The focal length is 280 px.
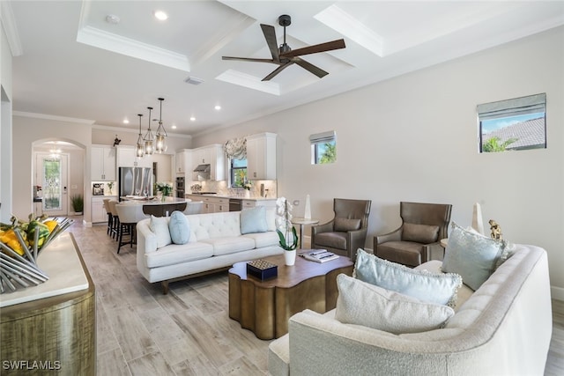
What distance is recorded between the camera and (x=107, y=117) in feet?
24.8

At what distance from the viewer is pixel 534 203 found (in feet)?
10.7

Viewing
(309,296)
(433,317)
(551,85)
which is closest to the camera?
(433,317)

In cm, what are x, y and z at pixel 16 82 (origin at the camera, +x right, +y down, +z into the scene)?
(-462, -184, 486)

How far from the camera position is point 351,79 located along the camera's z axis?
4.83 metres

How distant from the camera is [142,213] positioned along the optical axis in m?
5.29

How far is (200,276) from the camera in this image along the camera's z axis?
393cm

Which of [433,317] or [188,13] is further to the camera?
[188,13]

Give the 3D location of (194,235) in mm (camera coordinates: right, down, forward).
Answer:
(-1234, 670, 3934)

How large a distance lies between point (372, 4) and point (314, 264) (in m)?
2.92

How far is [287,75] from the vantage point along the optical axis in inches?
200

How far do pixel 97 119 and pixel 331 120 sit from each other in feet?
21.5

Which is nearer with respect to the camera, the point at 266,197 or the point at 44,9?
the point at 44,9

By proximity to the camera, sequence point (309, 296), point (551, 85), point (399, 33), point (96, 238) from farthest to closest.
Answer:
point (96, 238) > point (399, 33) > point (551, 85) > point (309, 296)

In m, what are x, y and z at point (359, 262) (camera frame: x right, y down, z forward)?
(0.40, 0.39, 1.46)

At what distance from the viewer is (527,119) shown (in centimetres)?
336

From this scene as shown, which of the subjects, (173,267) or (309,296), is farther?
(173,267)

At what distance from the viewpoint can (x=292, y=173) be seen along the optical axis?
20.8ft

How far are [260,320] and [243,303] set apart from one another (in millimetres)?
247

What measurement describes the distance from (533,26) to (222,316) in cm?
466

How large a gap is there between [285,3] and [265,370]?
325 centimetres

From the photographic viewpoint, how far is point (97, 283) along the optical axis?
3629 millimetres

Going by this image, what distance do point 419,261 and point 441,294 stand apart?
2295 millimetres
